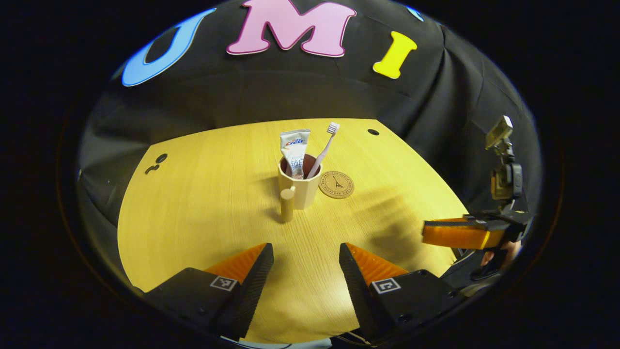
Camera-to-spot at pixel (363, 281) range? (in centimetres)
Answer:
about 7.8 centimetres
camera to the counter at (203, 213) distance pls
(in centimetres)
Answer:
about 26.4 centimetres
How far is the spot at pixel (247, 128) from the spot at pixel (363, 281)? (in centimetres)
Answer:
about 56.8 centimetres
